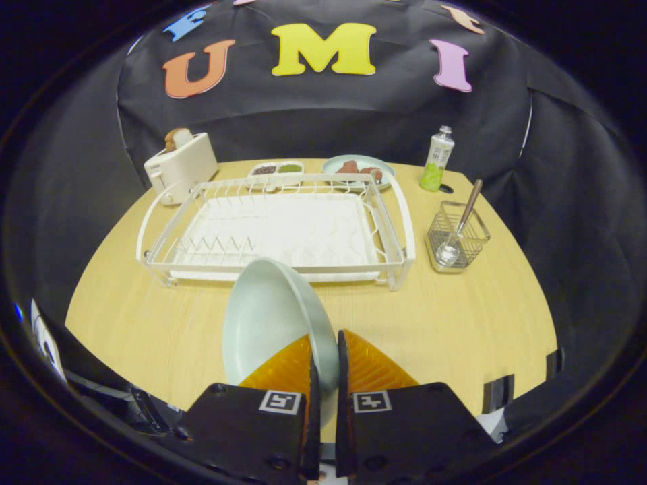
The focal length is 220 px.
Question: Measure the small divided dish at (x=276, y=170) to the green bottle at (x=437, y=161), straight line. I need it in centimetres.
Answer: ~46.0cm

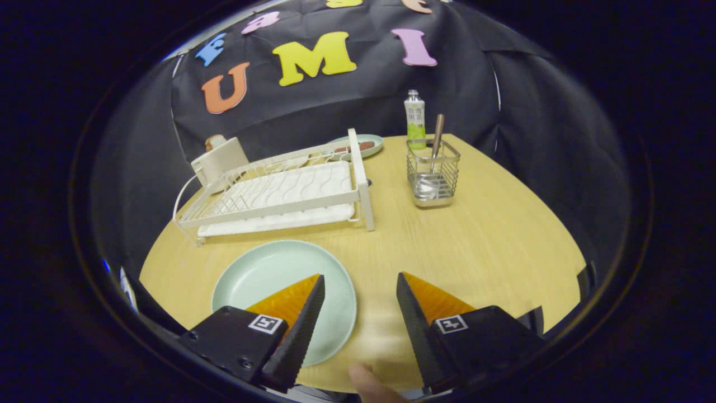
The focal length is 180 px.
Question: Measure the bench at (x=492, y=240) to pixel (x=265, y=309), straight line. I need it in centimetres.
Answer: ~27.3cm

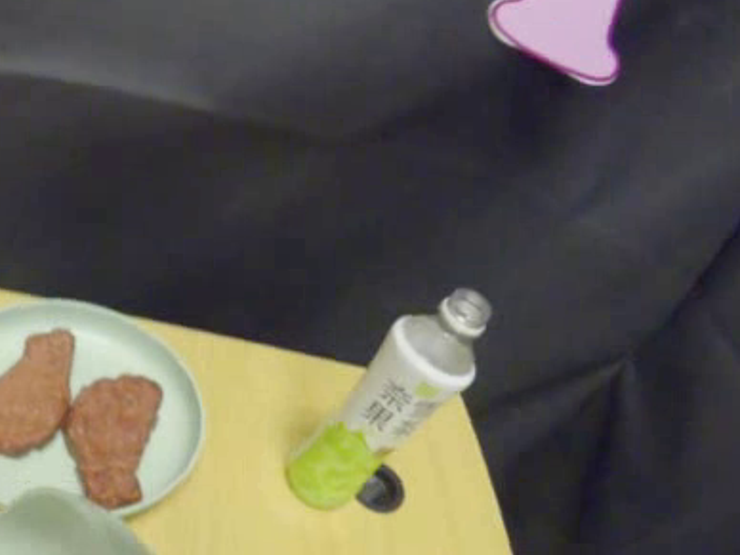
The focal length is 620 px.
Question: Measure pixel (x=79, y=174) to pixel (x=489, y=187), straight line. I need it in centimetres.
Answer: ~41.2cm

